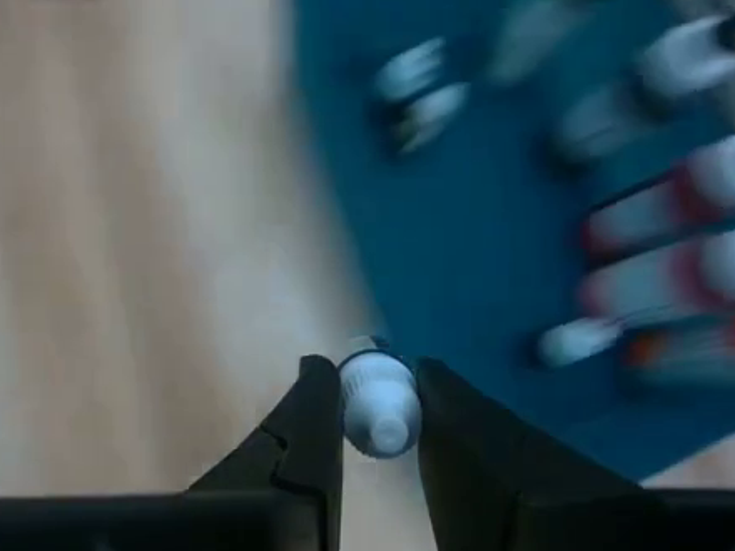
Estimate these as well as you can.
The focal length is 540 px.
Q1. Along the viewing direction, how far away is the spot at pixel (x=186, y=313) (centimetres)?
A1. 24.9 cm

Q2. What is the Euclidean distance between the spot at pixel (x=473, y=242) and the spot at pixel (x=186, y=313) (centimetres)?
A2. 15.7 cm

Q3. What is the distance between the camera and the spot at pixel (x=580, y=60) (centimetres)?
A3. 34.4 cm

Q4. Looking at this photo, what's the depth of the spot at pixel (x=473, y=242) (centimetres)?
A4. 30.5 cm

Q5. what's the real distance the spot at pixel (x=428, y=291) to the spot at pixel (x=366, y=314)
Answer in centimetres.
A5. 3.7 cm

Q6. Could you estimate how far the spot at pixel (x=366, y=314) is from the camera (centimetres)?
A6. 27.6 cm

